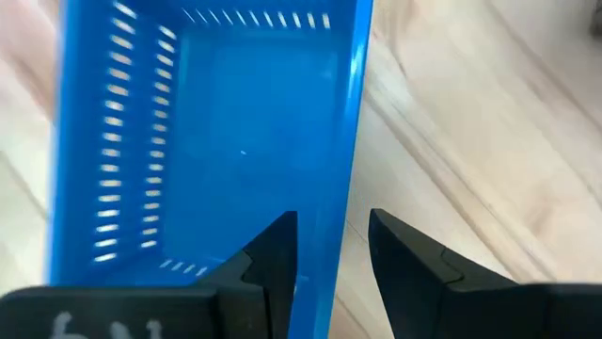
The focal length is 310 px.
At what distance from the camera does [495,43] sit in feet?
0.49

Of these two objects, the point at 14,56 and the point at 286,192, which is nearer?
the point at 286,192

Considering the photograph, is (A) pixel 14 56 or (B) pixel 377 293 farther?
(A) pixel 14 56

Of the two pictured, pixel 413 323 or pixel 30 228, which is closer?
pixel 413 323

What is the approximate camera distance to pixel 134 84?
0.494ft

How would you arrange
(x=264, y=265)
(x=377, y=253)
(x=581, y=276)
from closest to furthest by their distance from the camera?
(x=264, y=265) → (x=377, y=253) → (x=581, y=276)

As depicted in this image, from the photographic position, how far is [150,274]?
0.16 meters

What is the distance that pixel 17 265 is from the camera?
0.21 meters

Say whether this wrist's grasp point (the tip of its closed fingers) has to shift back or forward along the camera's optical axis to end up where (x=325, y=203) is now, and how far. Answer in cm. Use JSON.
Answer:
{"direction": "forward", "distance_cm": 5.5}

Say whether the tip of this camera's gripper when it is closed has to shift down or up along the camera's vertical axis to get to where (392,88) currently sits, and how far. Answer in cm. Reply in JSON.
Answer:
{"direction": "up", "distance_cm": 6.2}

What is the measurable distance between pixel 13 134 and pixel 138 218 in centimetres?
12.9

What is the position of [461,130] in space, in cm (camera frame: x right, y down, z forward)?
(8.2, -2.1, 15.5)

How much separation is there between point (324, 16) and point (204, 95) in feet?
0.26

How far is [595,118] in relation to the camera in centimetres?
14.4

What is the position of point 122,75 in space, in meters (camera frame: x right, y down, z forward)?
(-0.086, -0.045, 0.143)

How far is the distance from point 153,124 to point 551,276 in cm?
22.2

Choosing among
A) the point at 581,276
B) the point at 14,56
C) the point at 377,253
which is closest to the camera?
the point at 377,253

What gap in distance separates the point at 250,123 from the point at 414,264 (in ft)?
0.41

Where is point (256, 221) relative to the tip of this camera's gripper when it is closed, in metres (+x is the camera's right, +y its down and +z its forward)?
(-0.037, 0.010, 0.064)

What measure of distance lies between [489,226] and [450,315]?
0.12 meters

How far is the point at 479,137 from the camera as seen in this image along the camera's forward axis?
0.15 metres

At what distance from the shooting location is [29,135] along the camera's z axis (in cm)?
20.5

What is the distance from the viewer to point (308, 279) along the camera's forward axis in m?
0.16

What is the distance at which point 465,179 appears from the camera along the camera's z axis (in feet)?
0.51

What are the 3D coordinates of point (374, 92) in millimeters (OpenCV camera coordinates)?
(39, -42, 162)

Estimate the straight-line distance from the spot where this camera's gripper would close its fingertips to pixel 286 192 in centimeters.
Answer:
6.3
